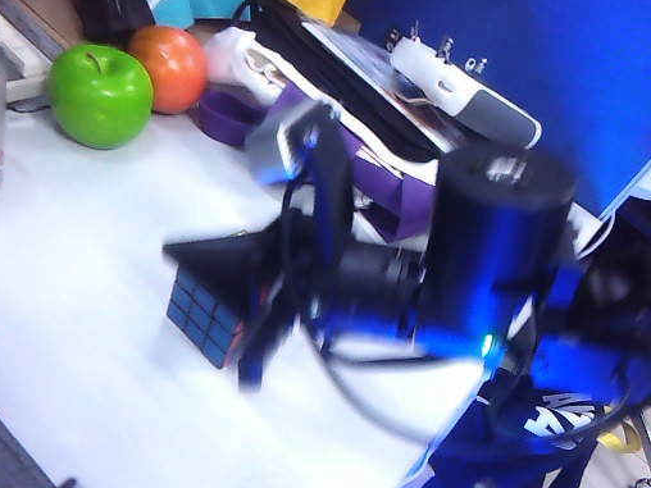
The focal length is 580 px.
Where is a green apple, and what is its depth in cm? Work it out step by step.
Location: (99, 87)
Edges: (93, 146), (105, 47)
Size in the image = √((105 − 93)² + (146 − 47)²) = 100 px
Actual size ≈ 8.1 cm
Distance = focal length × actual size / size in the image = 580 × 8.1 / 100 = 47.0 cm
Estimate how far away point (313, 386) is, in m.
0.407
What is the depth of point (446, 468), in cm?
98.8
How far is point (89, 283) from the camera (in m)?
0.398
